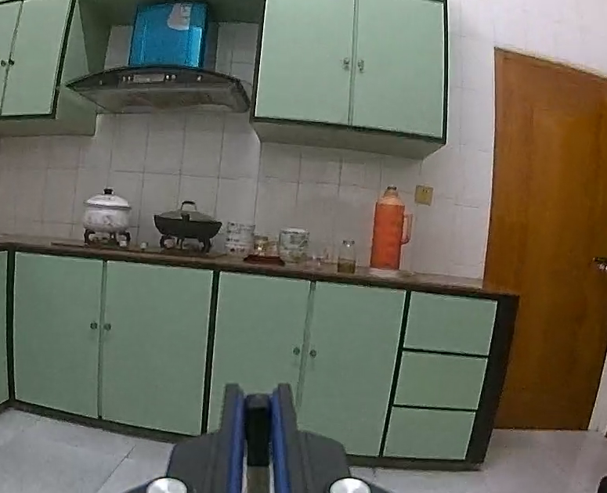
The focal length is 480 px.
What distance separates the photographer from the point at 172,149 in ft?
7.693

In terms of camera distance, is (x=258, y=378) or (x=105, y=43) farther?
(x=105, y=43)

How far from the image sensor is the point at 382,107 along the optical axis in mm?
1866

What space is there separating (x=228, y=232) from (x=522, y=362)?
66.01 inches

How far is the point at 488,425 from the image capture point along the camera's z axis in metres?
1.797

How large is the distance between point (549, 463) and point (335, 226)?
5.145 ft

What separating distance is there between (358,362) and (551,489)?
40.93 inches

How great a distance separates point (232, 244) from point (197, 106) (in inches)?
32.86

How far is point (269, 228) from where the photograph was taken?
234.6 centimetres

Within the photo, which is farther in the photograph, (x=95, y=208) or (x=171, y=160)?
(x=171, y=160)

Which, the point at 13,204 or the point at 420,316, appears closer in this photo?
the point at 420,316

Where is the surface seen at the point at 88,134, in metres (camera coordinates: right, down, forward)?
(-1.126, -0.618, 2.343)

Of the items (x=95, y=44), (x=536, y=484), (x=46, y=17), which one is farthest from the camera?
(x=95, y=44)

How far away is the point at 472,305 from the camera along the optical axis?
5.844ft

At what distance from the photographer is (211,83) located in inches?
73.75

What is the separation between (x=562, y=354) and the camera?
2355 millimetres

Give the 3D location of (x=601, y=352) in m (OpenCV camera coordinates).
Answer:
(1.733, 0.567, 2.354)

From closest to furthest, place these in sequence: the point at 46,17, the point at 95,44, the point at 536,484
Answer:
the point at 536,484 < the point at 46,17 < the point at 95,44

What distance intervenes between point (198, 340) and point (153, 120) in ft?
3.949

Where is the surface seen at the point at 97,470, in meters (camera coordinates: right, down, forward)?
(-0.736, 0.807, 1.492)

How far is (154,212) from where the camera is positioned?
2351 mm

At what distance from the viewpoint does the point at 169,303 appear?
181.6 cm

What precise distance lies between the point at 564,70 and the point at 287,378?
2204 millimetres
